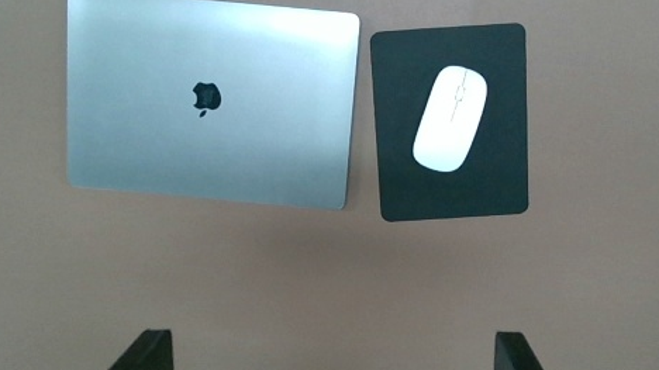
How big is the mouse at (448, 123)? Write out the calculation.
Physical size ≈ 11.3 cm
Edges: (433, 169), (468, 69)
Size in pixels = sqrt((468 - 433)^2 + (169 - 69)^2) = 106 px
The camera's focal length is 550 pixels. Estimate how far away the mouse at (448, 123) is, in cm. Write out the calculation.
Depth = focal length * physical size / size in pixels = 550 * 11.3 / 106 = 58.6 cm
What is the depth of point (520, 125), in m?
0.586
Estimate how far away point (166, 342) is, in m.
0.151
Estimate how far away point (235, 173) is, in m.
0.592
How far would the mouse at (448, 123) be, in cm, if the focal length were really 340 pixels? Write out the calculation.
Depth = focal length * physical size / size in pixels = 340 * 11.3 / 106 = 36.2 cm
